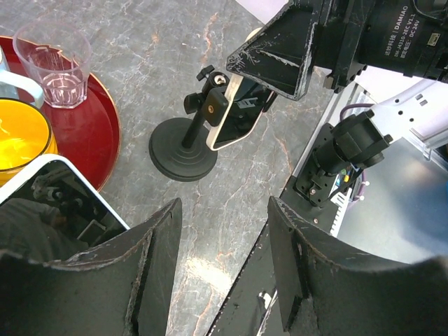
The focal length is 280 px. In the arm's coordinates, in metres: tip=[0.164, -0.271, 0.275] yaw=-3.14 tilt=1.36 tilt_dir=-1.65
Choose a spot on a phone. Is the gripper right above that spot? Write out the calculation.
Phone: at (54, 216)
Where the gripper would land: (158, 265)
Error right in the picture: about -0.101 m
Error up in the picture: about 0.010 m
Picture right, in the arm's axes = (cos(yaw), sin(yaw)) = (cos(-3.14), sin(-3.14)) = (-1.000, -0.002)
Picture up, in the arm's axes = (-sin(yaw), cos(yaw)) = (0.002, -1.000)
Move = error right * picture right + error up * picture up = -0.101 * (-1.000, -0.002) + 0.010 * (0.002, -1.000) = (0.101, -0.010) m
New position = tip + move = (0.164, -0.271) + (0.101, -0.010) = (0.265, -0.281) m
Length of the move = sqrt(0.101^2 + (-0.010)^2) = 0.101 m
Lined up (within 0.02 m)? 0.101 >= 0.02, so no
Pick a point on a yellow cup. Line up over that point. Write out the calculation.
Yellow cup: at (26, 136)
Where the gripper would land: (158, 265)
Error right in the picture: about -0.187 m
Error up in the picture: about 0.142 m
Picture right, in the arm's axes = (cos(yaw), sin(yaw)) = (cos(-3.14), sin(-3.14)) = (-1.000, -0.002)
Picture up, in the arm's axes = (-sin(yaw), cos(yaw)) = (0.002, -1.000)
Move = error right * picture right + error up * picture up = -0.187 * (-1.000, -0.002) + 0.142 * (0.002, -1.000) = (0.187, -0.142) m
New position = tip + move = (0.164, -0.271) + (0.187, -0.142) = (0.351, -0.413) m
Length of the move = sqrt(0.187^2 + (-0.142)^2) = 0.235 m
Already lined up (within 0.02 m)? 0.235 >= 0.02, so no
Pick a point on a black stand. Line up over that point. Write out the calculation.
Black stand: at (180, 155)
Where the gripper would land: (158, 265)
Error right in the picture: about 0.013 m
Error up in the picture: about 0.163 m
Picture right, in the arm's axes = (cos(yaw), sin(yaw)) = (cos(-3.14), sin(-3.14)) = (-1.000, -0.002)
Picture up, in the arm's axes = (-sin(yaw), cos(yaw)) = (0.002, -1.000)
Move = error right * picture right + error up * picture up = 0.013 * (-1.000, -0.002) + 0.163 * (0.002, -1.000) = (-0.013, -0.163) m
New position = tip + move = (0.164, -0.271) + (-0.013, -0.163) = (0.151, -0.434) m
Length of the move = sqrt((-0.013)^2 + (-0.163)^2) = 0.164 m
Already lined up (within 0.02 m)? 0.164 >= 0.02, so no
